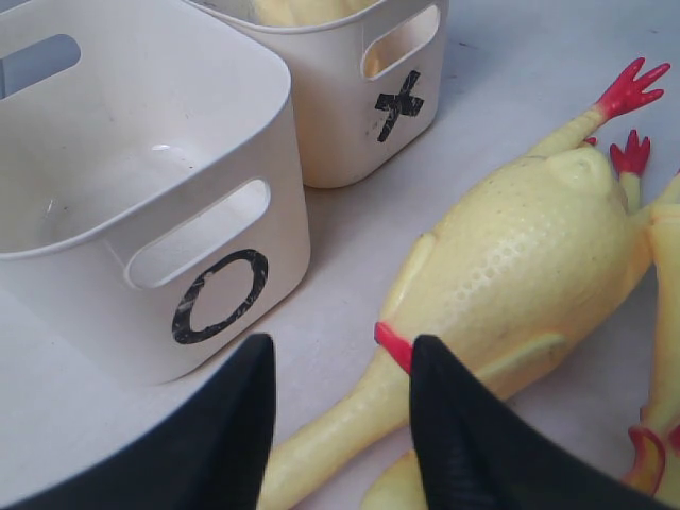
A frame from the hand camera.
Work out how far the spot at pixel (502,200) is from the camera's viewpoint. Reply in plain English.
Somewhere near 22.6 centimeters.

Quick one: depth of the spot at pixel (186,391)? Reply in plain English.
31.7 centimeters from the camera.

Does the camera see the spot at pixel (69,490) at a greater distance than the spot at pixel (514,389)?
no

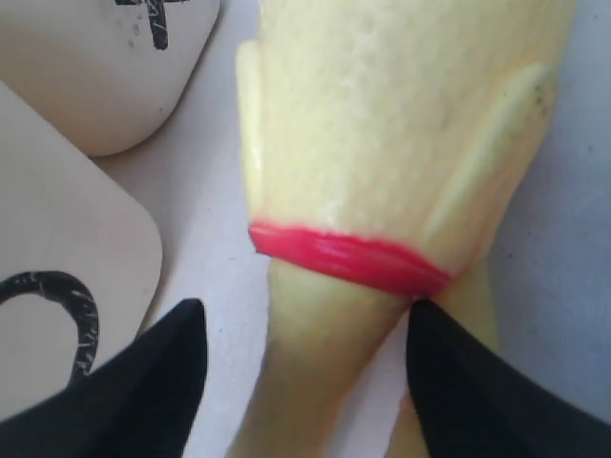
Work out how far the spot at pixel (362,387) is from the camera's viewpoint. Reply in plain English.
Somewhere near 16.8 centimeters.

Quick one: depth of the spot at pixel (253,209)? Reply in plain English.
11.1 centimeters from the camera.

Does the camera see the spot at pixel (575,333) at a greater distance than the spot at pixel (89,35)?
no

